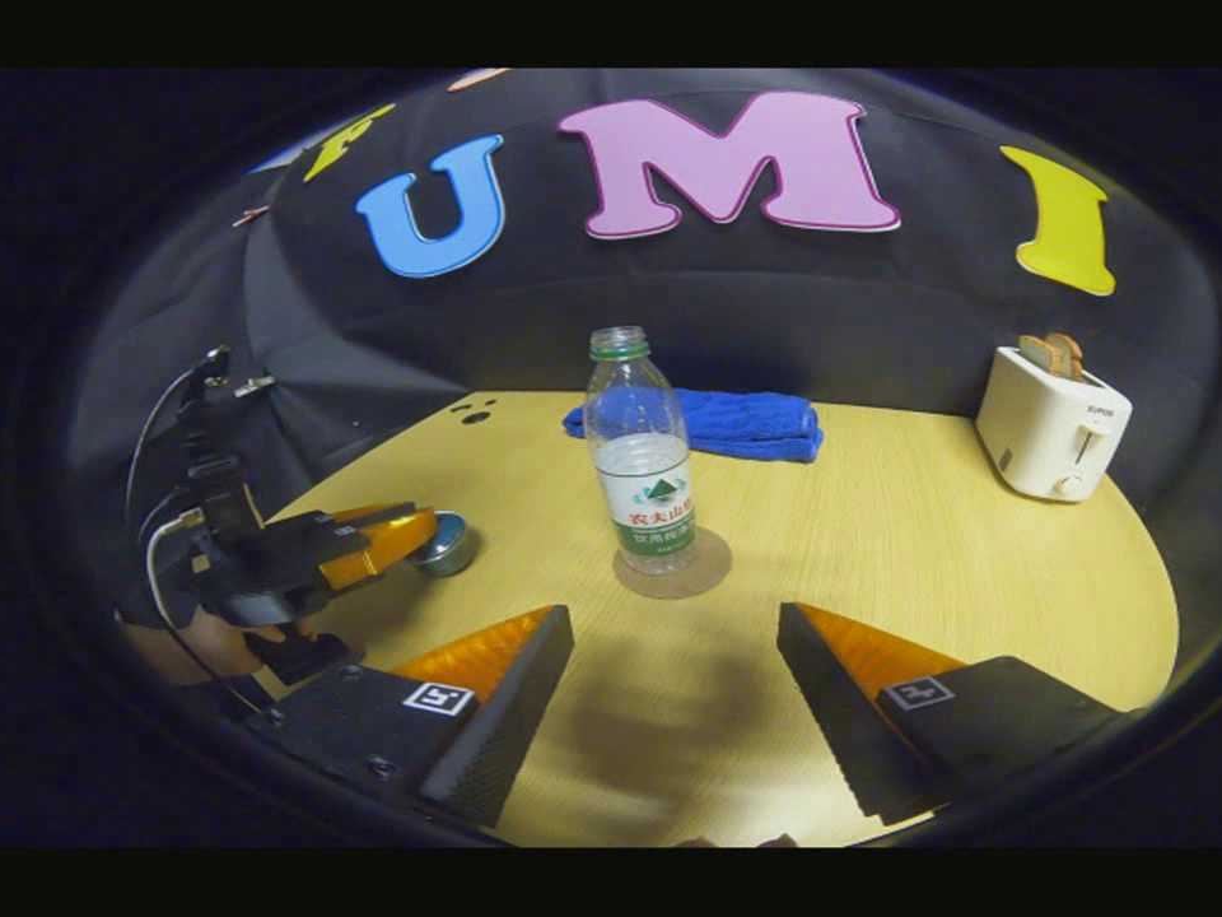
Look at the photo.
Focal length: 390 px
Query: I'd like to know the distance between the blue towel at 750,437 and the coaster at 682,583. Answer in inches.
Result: 9.4 inches.
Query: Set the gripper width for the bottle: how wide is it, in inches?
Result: 2.3 inches.
